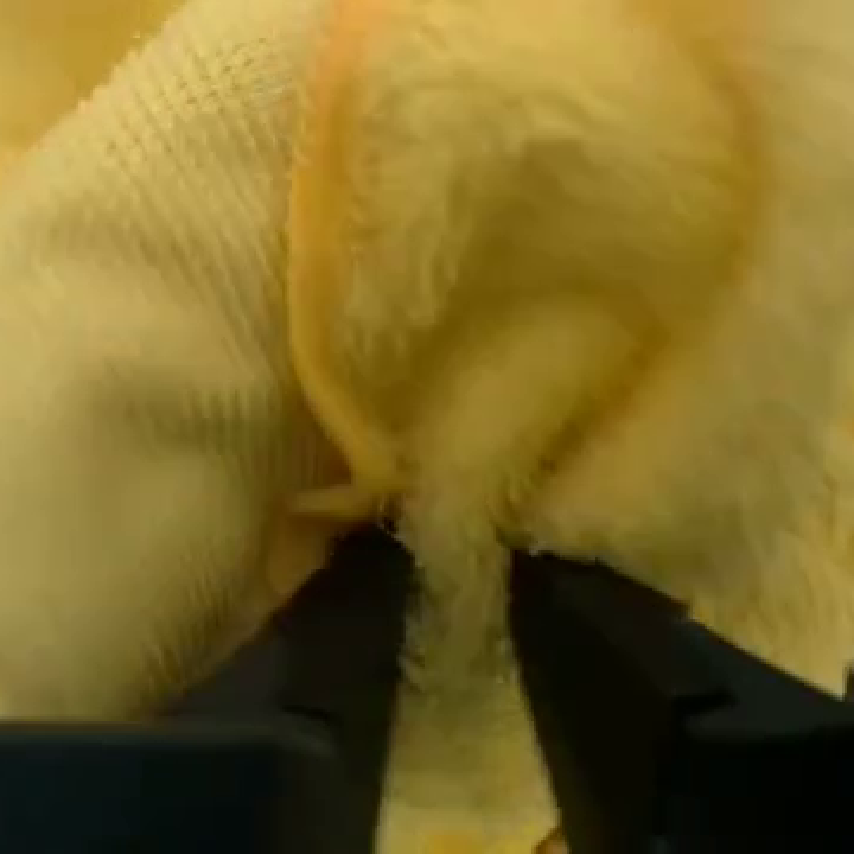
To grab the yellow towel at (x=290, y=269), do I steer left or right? left
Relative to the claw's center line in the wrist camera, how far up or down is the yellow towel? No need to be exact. up by 43 mm
